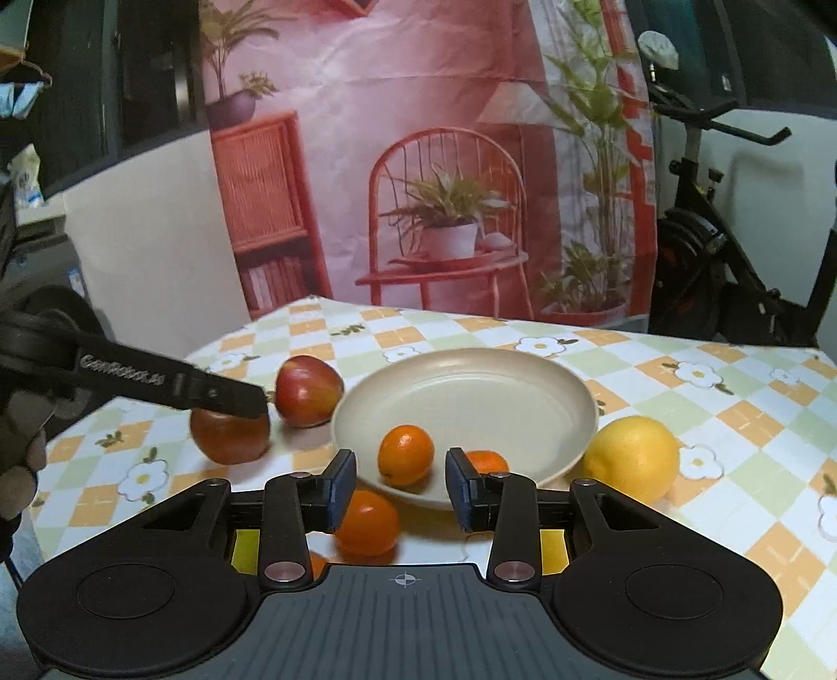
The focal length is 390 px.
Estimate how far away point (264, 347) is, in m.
0.523
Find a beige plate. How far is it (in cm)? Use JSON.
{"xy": [516, 405], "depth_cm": 31.4}
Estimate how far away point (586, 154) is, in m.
0.897
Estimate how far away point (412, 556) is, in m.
0.203
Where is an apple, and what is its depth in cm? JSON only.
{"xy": [309, 388], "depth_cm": 30.3}
